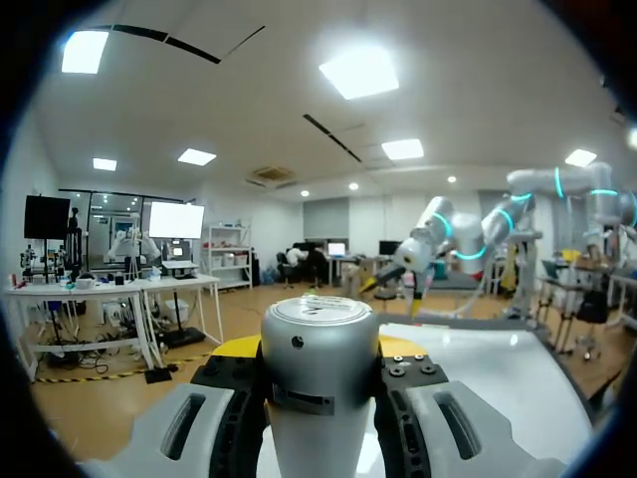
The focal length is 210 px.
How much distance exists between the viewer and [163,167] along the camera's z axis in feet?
10.473

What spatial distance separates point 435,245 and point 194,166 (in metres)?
4.421

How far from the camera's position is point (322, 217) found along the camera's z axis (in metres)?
5.930

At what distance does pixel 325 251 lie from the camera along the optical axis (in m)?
5.824

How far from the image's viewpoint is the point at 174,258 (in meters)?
1.804

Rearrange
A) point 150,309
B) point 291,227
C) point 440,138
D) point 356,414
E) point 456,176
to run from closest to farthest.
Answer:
1. point 356,414
2. point 150,309
3. point 440,138
4. point 456,176
5. point 291,227

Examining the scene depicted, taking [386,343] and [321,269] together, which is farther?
[321,269]

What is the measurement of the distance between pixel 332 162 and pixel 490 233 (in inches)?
142.35

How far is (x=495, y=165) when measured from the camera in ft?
9.221

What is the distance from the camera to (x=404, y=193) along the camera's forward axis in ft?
16.434

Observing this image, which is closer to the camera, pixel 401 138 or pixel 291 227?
pixel 401 138

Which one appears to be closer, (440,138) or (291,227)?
(440,138)

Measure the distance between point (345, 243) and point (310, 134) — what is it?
3.366 metres

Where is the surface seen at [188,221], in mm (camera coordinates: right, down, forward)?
(-1422, -261, 1890)

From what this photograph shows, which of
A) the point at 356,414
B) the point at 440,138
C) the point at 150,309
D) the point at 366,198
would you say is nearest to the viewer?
the point at 356,414

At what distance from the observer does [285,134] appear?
270.5 cm

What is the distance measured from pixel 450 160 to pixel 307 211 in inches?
163.34

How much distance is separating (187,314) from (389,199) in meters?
5.028

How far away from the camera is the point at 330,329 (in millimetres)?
74

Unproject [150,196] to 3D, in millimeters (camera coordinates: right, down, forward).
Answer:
(-4386, -1261, 3919)

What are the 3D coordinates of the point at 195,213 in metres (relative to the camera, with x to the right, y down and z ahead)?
(-1.370, -0.350, 1.947)

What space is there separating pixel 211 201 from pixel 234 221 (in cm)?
78.6

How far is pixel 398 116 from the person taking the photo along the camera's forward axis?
7.016 feet
